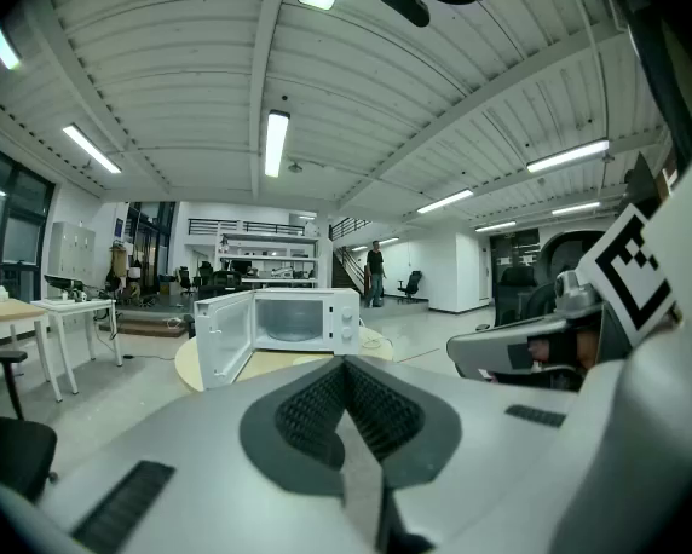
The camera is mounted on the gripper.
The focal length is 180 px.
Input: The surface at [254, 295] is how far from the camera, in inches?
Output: 28 in.
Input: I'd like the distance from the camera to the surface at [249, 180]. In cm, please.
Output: 293 cm.
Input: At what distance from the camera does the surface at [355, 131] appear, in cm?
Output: 195 cm.
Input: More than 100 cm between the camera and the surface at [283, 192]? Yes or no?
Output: Yes.
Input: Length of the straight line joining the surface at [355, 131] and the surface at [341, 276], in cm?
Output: 445 cm.
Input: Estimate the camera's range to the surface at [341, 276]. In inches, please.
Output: 236 in.
